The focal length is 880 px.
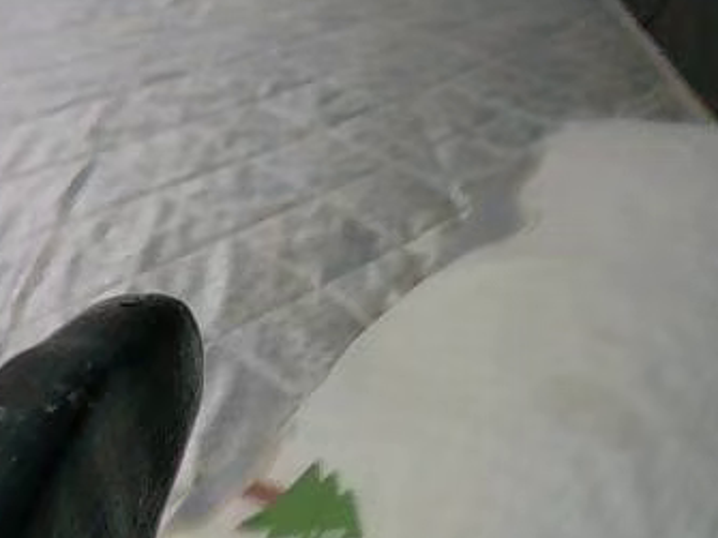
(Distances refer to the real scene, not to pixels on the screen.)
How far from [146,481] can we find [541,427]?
269mm

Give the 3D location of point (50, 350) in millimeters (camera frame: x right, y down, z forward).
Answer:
(-28, 8, 82)

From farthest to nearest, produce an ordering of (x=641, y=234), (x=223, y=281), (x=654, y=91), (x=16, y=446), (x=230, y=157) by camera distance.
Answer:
(x=654, y=91)
(x=230, y=157)
(x=223, y=281)
(x=641, y=234)
(x=16, y=446)

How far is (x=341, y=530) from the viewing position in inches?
12.75

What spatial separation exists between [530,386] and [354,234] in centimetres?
38.7

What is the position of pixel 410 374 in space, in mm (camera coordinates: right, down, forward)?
(23, 47, 388)

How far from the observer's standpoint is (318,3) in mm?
1148

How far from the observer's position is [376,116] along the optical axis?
89.9 centimetres

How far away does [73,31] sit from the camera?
1037 millimetres

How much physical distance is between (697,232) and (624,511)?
0.19 metres

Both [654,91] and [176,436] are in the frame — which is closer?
[176,436]

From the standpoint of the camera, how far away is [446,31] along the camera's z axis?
1.09m

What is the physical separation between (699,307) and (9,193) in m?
0.58

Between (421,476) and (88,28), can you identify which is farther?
(88,28)

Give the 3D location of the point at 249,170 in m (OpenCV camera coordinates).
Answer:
(-0.098, -0.088, 0.804)

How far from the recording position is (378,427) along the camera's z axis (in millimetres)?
362

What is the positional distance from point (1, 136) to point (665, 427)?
0.70 meters

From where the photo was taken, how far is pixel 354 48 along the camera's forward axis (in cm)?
103.7

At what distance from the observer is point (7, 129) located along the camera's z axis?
2.766 ft

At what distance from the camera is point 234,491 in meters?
0.36

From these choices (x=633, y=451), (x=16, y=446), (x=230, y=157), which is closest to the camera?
(x=16, y=446)

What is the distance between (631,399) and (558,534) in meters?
0.07

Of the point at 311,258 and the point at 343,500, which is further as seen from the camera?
the point at 311,258
